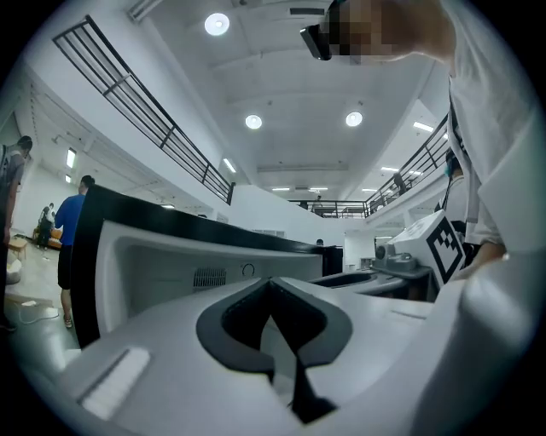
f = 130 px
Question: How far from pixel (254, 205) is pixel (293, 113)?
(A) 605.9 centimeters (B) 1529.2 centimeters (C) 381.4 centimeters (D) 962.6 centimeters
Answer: C

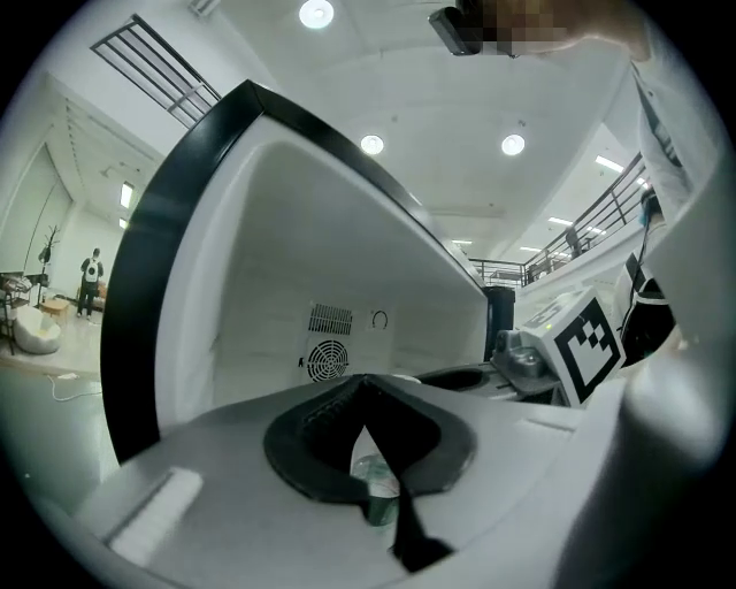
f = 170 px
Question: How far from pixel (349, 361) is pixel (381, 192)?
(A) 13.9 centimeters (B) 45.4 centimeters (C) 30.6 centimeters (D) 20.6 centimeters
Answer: C

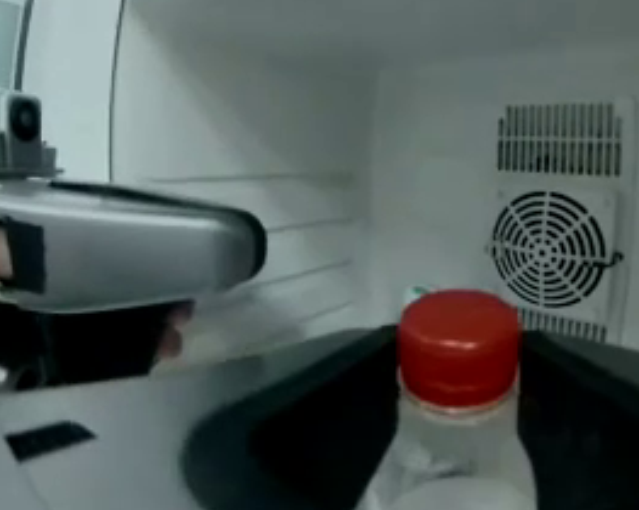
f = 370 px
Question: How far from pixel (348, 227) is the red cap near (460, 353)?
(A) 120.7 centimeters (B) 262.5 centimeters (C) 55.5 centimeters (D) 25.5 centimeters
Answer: D

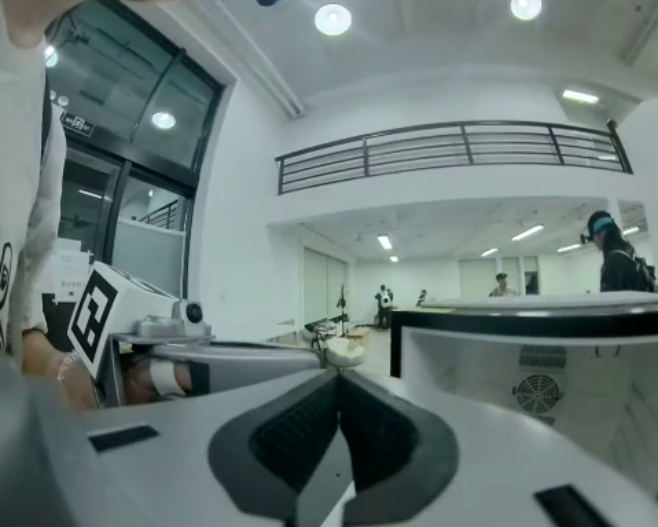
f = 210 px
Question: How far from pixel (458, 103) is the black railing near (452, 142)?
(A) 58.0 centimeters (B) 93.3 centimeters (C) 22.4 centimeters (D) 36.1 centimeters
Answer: B

